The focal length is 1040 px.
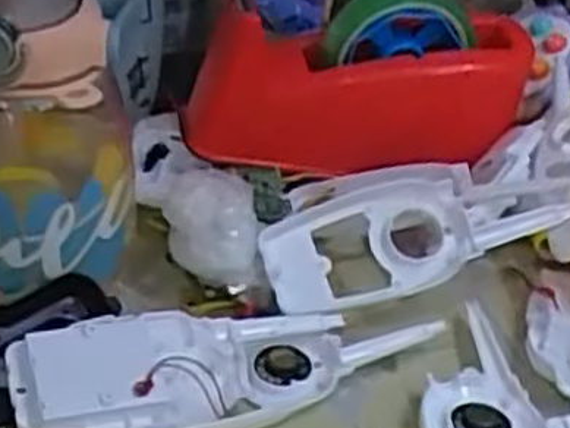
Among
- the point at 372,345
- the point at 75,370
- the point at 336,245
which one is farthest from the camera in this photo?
the point at 336,245

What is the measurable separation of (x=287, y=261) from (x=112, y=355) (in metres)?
0.118

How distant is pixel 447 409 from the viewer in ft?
1.651

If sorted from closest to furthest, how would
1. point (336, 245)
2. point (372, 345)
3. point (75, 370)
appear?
point (75, 370)
point (372, 345)
point (336, 245)

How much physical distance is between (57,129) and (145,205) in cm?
7.0

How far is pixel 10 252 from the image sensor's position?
0.512 m

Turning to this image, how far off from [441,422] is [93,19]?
0.259 meters

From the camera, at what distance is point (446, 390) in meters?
0.509

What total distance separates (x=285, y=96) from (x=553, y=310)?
19.5 centimetres

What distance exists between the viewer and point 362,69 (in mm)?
610

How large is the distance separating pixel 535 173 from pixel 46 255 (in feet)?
0.904

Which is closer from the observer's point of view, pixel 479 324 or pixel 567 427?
pixel 567 427

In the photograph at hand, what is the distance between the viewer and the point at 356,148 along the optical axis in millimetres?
663

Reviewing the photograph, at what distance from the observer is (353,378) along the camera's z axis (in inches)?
20.38

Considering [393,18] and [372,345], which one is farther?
[393,18]

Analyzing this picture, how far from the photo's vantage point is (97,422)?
1.512 ft

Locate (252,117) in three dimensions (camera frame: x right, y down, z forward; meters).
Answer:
(-0.020, -0.059, 0.639)

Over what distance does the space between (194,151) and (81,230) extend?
0.140 m

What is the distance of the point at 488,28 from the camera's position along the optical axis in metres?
0.635

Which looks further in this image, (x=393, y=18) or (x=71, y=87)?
(x=393, y=18)

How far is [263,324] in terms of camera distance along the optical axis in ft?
1.704

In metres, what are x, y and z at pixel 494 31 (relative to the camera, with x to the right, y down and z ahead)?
(0.125, -0.109, 0.631)

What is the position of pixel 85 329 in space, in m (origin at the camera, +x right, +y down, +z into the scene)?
(-0.093, 0.054, 0.487)
